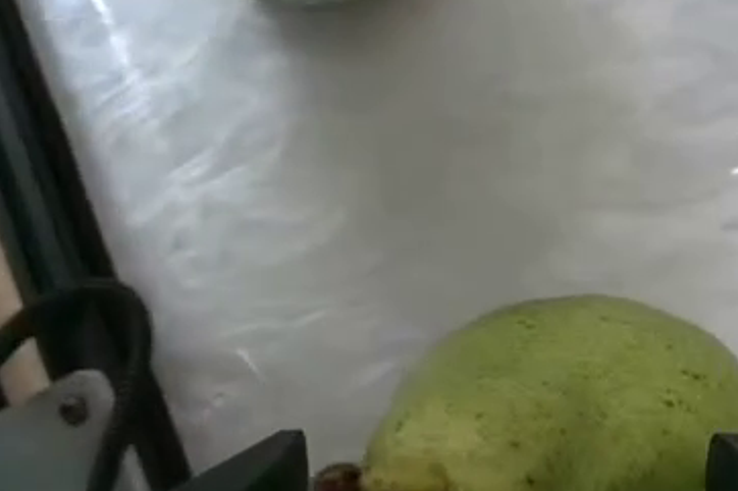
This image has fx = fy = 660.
Q1. How far apart sideways are the gripper tips and the green pear, and in what direction?
A1. Right 0.4 inches.

Q2. How far is the green pear from me, looking through this camera?
A2. 4.2 inches.

